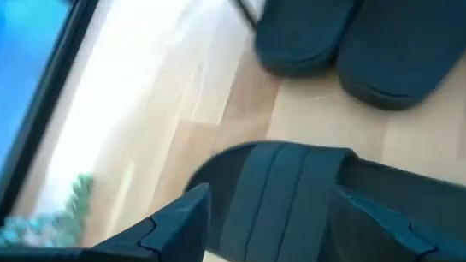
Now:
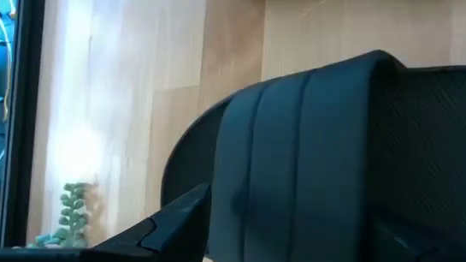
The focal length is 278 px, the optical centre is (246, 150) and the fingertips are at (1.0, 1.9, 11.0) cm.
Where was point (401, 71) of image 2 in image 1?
[356, 159]
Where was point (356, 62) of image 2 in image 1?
[336, 152]
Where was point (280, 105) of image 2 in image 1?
[287, 163]
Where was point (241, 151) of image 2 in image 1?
[257, 184]
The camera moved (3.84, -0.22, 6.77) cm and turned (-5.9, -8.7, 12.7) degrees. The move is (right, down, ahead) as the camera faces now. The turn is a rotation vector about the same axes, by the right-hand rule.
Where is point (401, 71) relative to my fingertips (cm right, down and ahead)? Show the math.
Match in image 1: (356, 159)
Lens distortion: small
With the camera's turn undone = (356, 159) rotated by (5.9, 8.7, -12.7) degrees = (405, 99)
Shift in y = 99 - 71 = 28 px
Pixels from centre = 99 - 150 = -51 px
Depth = (focal length * move down - pixels from centre * move ahead) / shift = (278 * (-0.22) - (-51) * 6.77) / 28 = (-61.16 - (-345.27)) / 28 = 284.11 / 28 = 10.1 cm
Right of the camera = (x - centre x) * depth / focal length = (401 - 246) * 10.1 / 278 = 5.6 cm
Down from the camera = (y - centre y) * depth / focal length = (71 - 150) * 10.1 / 278 = -2.9 cm
From the fingertips = (right, down, depth) - fingertips = (5.6, -2.9, 10.1) - (1.0, 1.9, 11.0) = (4.6, -4.8, -0.9) cm
Would closing now pinch that exact spot? no
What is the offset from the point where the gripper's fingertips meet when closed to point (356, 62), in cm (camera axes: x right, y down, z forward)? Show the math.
Match in image 1: (336, 152)
Lens distortion: small
With the camera's turn undone = (336, 152) rotated by (5.9, 8.7, -12.7) degrees = (381, 96)
Shift in y = 96 - 62 = 34 px
Pixels from centre = 96 - 150 = -54 px
Depth = (focal length * move down - pixels from centre * move ahead) / shift = (278 * (-0.22) - (-54) * 6.77) / 34 = (-61.16 - (-365.58)) / 34 = 304.42 / 34 = 9.0 cm
Right of the camera = (x - centre x) * depth / focal length = (356 - 246) * 9.0 / 278 = 3.6 cm
Down from the camera = (y - centre y) * depth / focal length = (62 - 150) * 9.0 / 278 = -2.8 cm
From the fingertips = (right, down, depth) - fingertips = (3.6, -2.8, 9.0) - (1.0, 1.9, 11.0) = (2.6, -4.7, -2.0) cm
Would closing now pinch that exact spot? no
